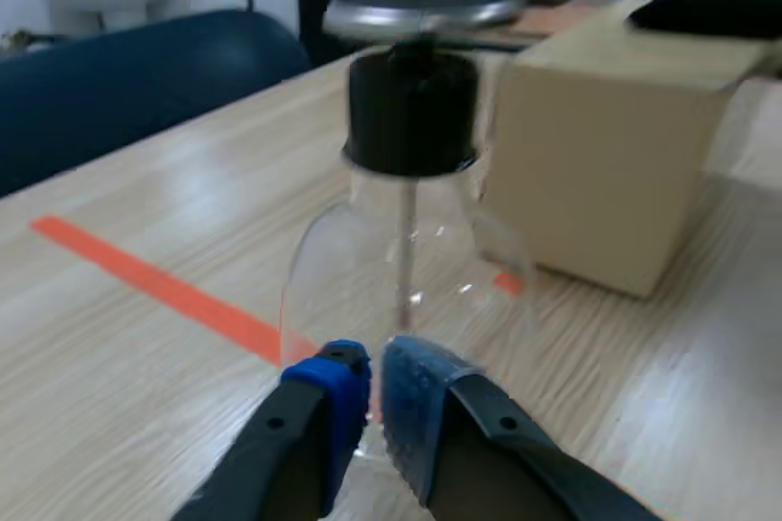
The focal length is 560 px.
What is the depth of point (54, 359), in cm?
28.5
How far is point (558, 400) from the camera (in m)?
0.24
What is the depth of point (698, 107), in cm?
22.5
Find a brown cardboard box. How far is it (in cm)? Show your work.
Position in the image: (609, 110)
Opposite edges: (502, 81), (698, 174)
Span in pixels = √((698 - 502)² + (174 - 81)²) = 217 px
Real span ≈ 9.8 cm
Distance from the camera = focal length × real span / span in pixels = 560 × 9.8 / 217 = 25.3 cm
